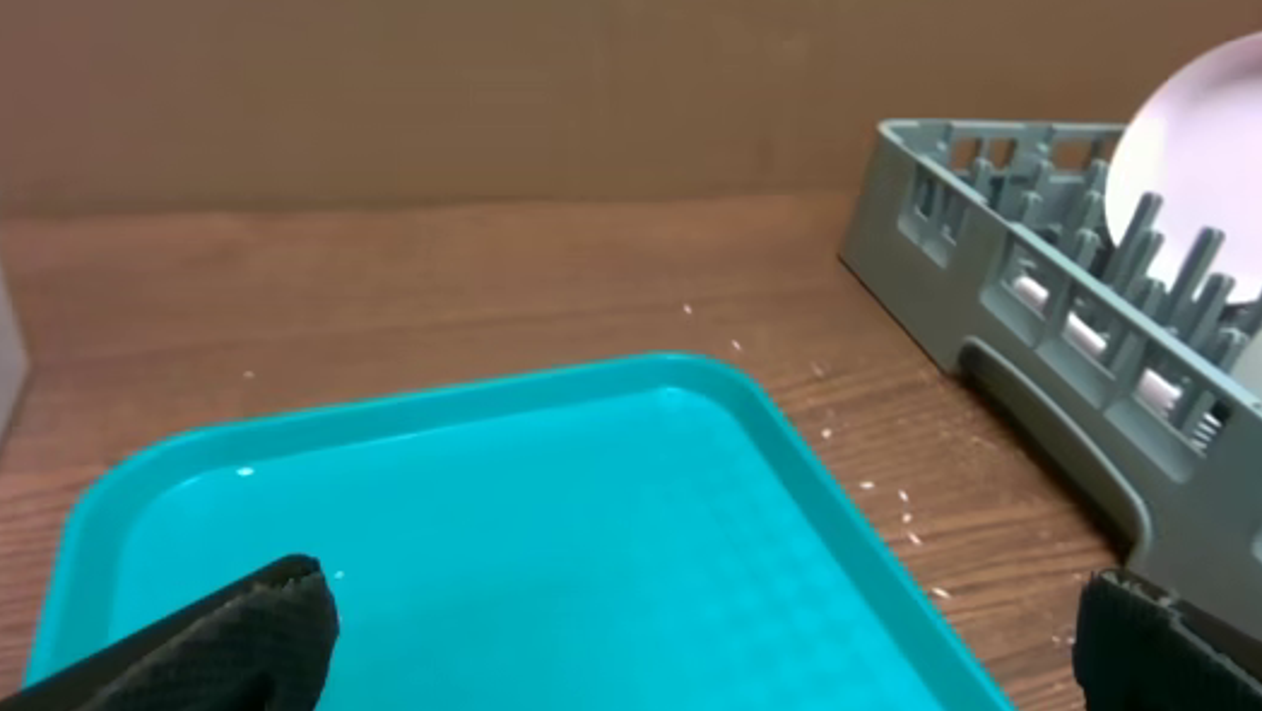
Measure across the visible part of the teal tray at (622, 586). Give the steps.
Actual size: about 31.5 cm
Opposite edges: (61, 554), (887, 554)
Size in the image = 887 - 61 = 826 px
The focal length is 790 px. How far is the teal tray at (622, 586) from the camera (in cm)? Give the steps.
Distance from the camera = focal length * actual size / size in the image = 790 * 31.5 / 826 = 30.1 cm
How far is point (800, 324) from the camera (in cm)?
51.0
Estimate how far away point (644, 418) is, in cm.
40.8
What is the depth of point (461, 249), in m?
0.536
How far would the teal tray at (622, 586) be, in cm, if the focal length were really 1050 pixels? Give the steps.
Distance from the camera = focal length * actual size / size in the image = 1050 * 31.5 / 826 = 40.0 cm
